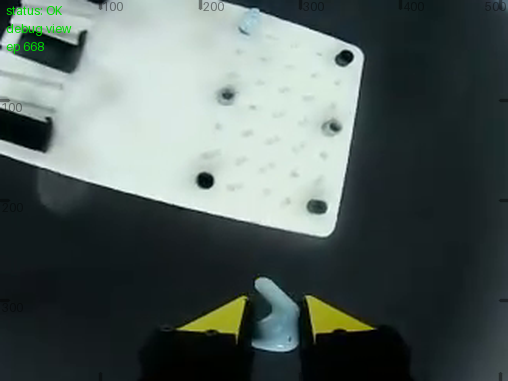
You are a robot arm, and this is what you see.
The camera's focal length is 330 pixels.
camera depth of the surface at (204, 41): 0.22 m
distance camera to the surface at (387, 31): 0.26 m
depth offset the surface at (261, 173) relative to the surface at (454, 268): -0.04 m
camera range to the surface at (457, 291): 0.27 m
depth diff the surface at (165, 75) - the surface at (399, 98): -0.04 m
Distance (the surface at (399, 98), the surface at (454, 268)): 0.17 m
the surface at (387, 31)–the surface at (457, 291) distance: 0.26 m
